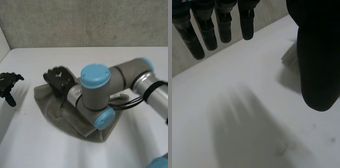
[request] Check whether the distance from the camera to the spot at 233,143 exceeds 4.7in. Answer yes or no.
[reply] yes
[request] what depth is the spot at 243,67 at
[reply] 15.4in
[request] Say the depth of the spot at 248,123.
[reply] 8.2in
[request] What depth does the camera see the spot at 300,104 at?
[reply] 7.9in
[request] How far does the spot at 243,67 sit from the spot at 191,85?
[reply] 7.5in
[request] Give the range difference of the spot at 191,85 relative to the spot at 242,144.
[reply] 10.1in
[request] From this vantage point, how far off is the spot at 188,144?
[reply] 8.9in
